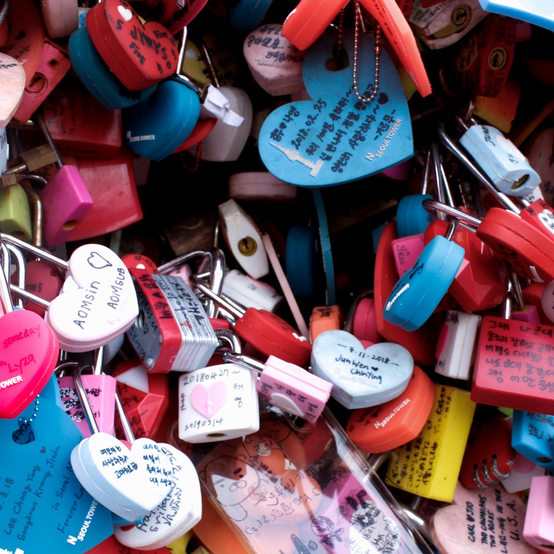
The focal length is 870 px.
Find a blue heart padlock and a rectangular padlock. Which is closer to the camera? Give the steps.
Blue heart padlock: at (25, 499), depth ≈ 34.3 cm
Rectangular padlock: at (435, 448), depth ≈ 42.4 cm
Depths: 34.3 < 42.4
Closer to the camera: blue heart padlock
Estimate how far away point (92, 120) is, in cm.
41.3
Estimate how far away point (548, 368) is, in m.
0.393
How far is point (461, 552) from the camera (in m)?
0.420
